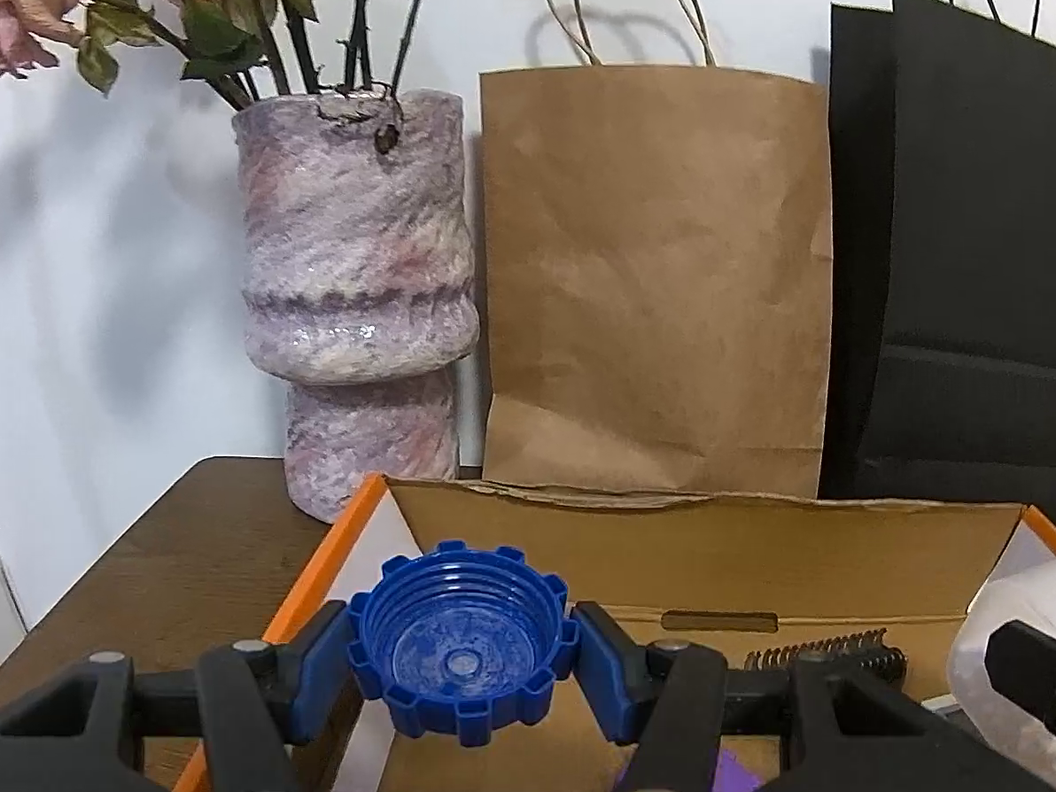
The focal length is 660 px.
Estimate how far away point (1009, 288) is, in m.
0.27
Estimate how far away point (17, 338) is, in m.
0.50
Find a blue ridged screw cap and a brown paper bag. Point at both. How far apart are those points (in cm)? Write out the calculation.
Blue ridged screw cap: at (460, 642), depth ≈ 14.5 cm
Brown paper bag: at (655, 279), depth ≈ 34.4 cm
Gap across the image ≈ 17.5 cm
Depth gap = 34.4 - 14.5 = 19.9 cm
Distance = √(gap across the image² + depth gap²) = √(17.5² + 19.9²) = 26.5 cm
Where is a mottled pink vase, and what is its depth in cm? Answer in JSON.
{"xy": [358, 288], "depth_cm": 30.8}
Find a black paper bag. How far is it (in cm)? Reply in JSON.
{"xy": [1000, 288], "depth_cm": 26.6}
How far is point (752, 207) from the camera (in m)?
0.32
